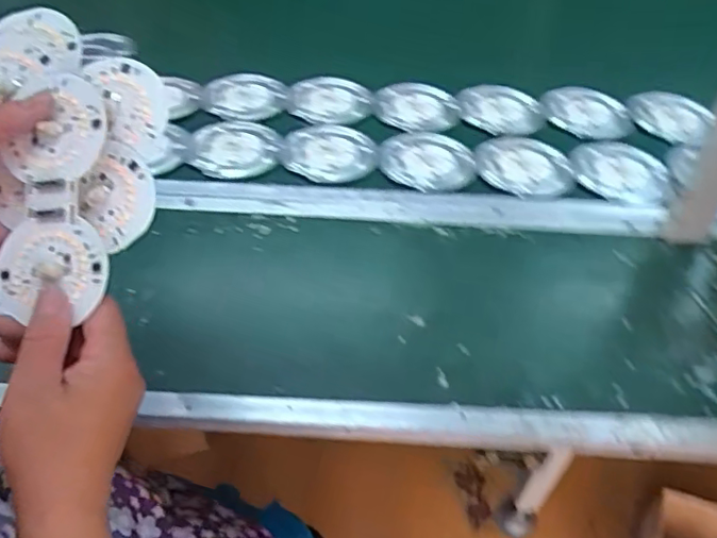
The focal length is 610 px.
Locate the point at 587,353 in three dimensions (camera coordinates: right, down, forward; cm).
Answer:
(19.3, 7.1, 51.0)

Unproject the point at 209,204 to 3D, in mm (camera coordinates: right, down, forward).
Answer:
(-155, -67, 631)

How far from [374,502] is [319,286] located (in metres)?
0.744

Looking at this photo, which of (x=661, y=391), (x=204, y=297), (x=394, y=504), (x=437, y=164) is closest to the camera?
(x=661, y=391)

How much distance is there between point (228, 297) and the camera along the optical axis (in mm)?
563

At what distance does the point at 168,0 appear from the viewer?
1300mm

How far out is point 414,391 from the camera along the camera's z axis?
480mm

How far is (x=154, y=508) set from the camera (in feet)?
1.686

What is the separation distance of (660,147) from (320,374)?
51.1 cm

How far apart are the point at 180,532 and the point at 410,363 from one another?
0.853ft

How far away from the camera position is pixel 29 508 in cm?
27.8

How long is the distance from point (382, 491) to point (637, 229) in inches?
30.61

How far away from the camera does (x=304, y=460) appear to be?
3.942ft

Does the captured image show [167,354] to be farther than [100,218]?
Yes

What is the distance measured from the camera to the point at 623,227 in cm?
62.0

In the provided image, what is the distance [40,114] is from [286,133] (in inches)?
16.21

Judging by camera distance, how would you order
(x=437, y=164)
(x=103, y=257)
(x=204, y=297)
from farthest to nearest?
(x=437, y=164) → (x=204, y=297) → (x=103, y=257)

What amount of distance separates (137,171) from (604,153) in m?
0.555

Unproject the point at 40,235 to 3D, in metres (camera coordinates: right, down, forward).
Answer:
(-0.172, -0.018, 0.329)

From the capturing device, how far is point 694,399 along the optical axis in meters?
0.480

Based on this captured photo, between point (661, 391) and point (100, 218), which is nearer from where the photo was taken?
point (100, 218)

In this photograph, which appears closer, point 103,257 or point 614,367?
point 103,257

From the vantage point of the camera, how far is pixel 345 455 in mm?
1211
